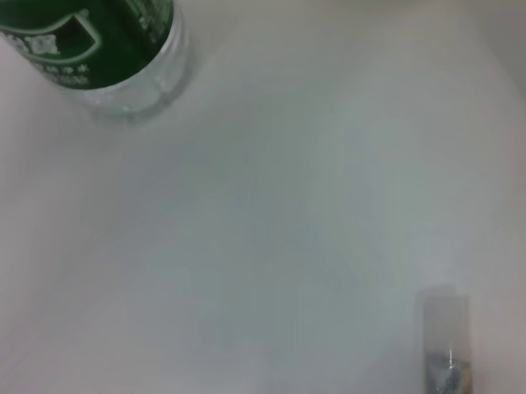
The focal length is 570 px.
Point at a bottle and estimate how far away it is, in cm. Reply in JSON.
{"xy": [110, 42], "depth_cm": 19.7}
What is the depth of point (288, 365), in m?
0.20
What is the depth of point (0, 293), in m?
0.23
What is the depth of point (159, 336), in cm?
21.3
